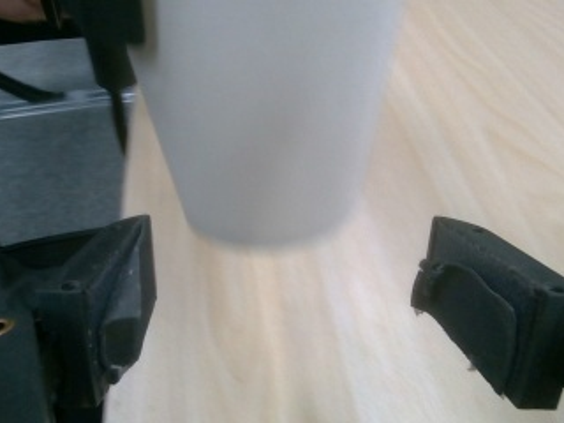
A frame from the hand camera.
**Question:** The spot at pixel [120, 318] is how far from the camera in centimeters?
**Answer:** 7.5 cm

**Question:** From the camera, how far is the spot at pixel [464, 381] in centimeters?
**Answer:** 17.6 cm

**Question:** Report the depth difference of the spot at pixel [43, 94] with respect to the spot at pixel [154, 367]. (Unit: centimeters)
**Answer:** 103.9 cm

**Question:** 60 cm: is the spot at pixel [20, 81] farther than that from the camera? True or false?
**Answer:** True

**Question:** Along the viewing direction, how far away is the spot at pixel [422, 254] in centimeters?
**Answer:** 21.2 cm

**Question:** please estimate depth for the spot at pixel [9, 78]
(Unit: centimeters)
**Answer:** 117.1 cm

**Question:** Could you tell me how far apart the spot at pixel [43, 94] and the spot at pixel [20, 81] really are in centimeters?
**Answer:** 8.1 cm

**Question:** How far apart are the spot at pixel [120, 318] and the spot at pixel [464, 381] in real space, point to point in centimeters?
**Answer:** 16.1 cm

